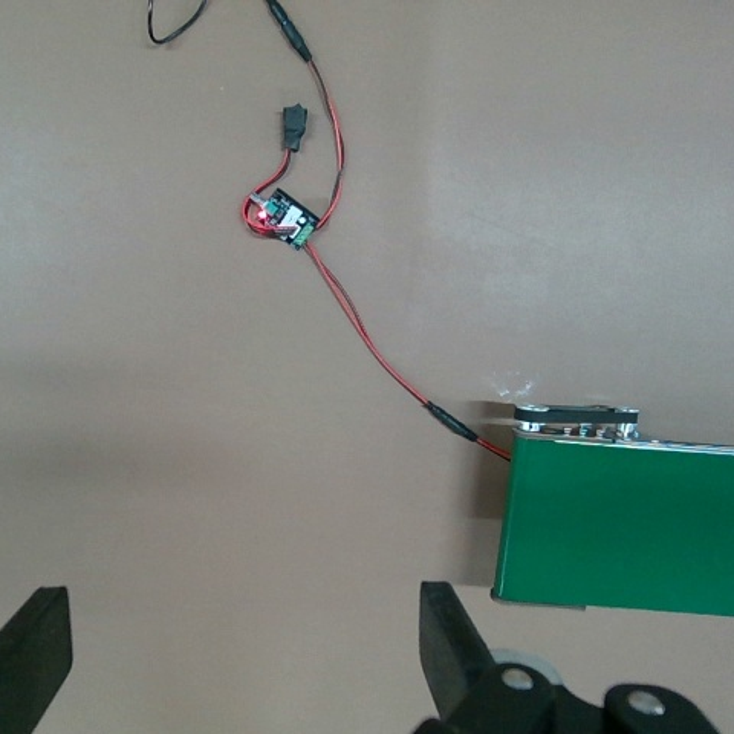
The arm's lateral step to align the jaws with the small circuit board at (286,214) is 1.0 centimeters right.
The gripper's remaining advance to be level with the small circuit board at (286,214) is 38.9 centimeters.
